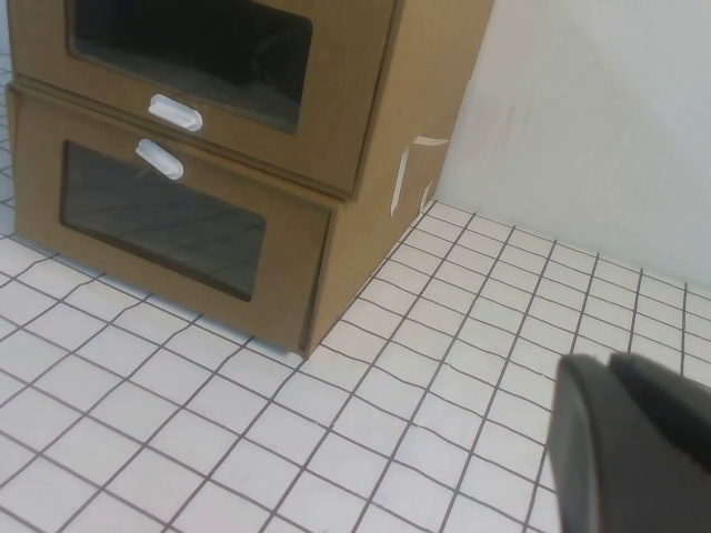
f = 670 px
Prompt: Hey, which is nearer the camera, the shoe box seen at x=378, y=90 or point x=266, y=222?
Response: shoe box seen at x=378, y=90

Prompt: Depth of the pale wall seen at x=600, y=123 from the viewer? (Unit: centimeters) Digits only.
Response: 69.4

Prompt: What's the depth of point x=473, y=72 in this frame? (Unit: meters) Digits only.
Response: 0.719

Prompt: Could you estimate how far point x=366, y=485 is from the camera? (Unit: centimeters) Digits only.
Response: 44.1

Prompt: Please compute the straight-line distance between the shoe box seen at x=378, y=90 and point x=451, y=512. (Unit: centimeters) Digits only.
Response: 27.1

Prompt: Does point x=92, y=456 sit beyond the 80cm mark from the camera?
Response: No.

